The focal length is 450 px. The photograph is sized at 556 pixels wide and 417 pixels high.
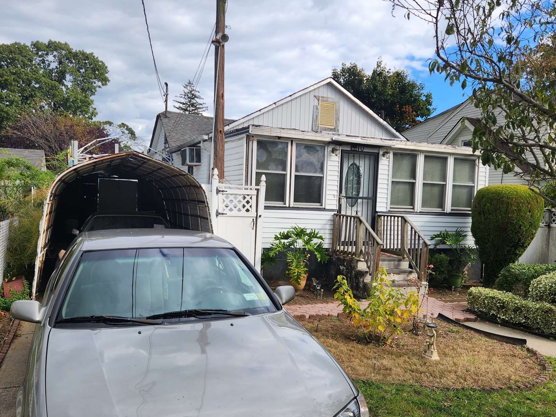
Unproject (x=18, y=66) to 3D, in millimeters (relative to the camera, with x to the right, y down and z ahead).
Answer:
(-22706, -12416, 40262)

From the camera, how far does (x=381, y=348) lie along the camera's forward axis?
5935mm

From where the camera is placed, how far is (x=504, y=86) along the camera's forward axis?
3.50 m

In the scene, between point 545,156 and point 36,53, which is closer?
point 545,156

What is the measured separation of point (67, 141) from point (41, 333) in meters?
33.0

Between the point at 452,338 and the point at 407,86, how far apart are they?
2765cm

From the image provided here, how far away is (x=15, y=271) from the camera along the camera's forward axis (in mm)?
8435

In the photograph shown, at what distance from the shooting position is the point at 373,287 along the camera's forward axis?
621cm

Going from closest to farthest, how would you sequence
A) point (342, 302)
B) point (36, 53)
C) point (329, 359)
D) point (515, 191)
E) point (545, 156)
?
point (329, 359)
point (545, 156)
point (342, 302)
point (515, 191)
point (36, 53)

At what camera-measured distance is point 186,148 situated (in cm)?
1896

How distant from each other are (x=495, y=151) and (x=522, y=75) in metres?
2.59

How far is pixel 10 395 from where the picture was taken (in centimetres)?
421

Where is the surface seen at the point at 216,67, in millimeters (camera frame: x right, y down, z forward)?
(-1344, -3078, 10045)

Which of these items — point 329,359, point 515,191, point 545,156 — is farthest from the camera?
point 515,191

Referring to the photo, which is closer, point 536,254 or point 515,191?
point 515,191

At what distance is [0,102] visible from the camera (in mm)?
37761

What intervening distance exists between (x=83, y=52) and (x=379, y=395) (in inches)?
1980

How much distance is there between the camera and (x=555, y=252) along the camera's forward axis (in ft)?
44.1

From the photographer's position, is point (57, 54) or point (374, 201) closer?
point (374, 201)

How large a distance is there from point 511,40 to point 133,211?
10832 mm

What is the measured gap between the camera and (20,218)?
365 inches

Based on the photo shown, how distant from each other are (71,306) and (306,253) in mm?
7739

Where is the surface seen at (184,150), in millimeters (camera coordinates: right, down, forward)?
(-3947, -2468, 19288)
